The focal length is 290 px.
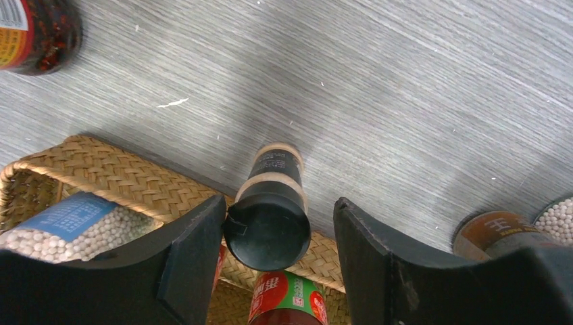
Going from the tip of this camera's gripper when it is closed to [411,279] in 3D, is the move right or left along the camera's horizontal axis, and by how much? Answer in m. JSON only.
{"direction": "right", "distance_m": 0.029}

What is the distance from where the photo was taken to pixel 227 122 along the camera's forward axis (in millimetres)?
224

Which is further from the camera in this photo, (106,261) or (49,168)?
(49,168)

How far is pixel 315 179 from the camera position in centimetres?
23.6

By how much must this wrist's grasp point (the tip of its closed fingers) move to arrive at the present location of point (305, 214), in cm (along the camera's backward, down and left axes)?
(1.1, 0.5, -1.3)

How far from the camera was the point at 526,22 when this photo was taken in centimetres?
19.2

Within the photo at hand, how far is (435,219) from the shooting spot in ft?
0.80

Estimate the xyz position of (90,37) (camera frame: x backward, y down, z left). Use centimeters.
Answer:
(-20.8, -9.2, 13.8)

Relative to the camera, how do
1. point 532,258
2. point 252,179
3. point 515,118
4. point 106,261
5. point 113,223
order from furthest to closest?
point 515,118, point 113,223, point 252,179, point 106,261, point 532,258

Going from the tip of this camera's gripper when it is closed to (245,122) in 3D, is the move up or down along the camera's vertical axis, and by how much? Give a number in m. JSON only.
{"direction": "up", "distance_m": 0.051}

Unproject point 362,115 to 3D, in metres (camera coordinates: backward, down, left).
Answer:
(-0.217, -0.038, -0.059)

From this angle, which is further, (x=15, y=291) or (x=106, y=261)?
(x=106, y=261)

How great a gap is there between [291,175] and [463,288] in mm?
125

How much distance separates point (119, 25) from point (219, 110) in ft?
0.30

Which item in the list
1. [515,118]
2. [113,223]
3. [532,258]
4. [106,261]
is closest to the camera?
[532,258]

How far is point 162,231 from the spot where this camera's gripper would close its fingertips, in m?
0.07

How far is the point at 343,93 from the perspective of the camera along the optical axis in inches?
8.38

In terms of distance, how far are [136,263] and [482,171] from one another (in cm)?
25.0

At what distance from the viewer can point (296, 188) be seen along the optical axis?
0.508 ft

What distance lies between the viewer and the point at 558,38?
194mm

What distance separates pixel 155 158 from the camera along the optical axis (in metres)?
0.24

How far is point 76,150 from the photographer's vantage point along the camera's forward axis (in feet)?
0.67

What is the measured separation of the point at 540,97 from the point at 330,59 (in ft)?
0.50

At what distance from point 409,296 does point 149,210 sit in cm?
16.5

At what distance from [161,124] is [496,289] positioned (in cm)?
23.0

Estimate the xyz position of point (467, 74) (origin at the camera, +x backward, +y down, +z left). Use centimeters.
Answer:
(-20.4, -6.5, -13.1)

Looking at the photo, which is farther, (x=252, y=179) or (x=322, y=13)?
(x=322, y=13)
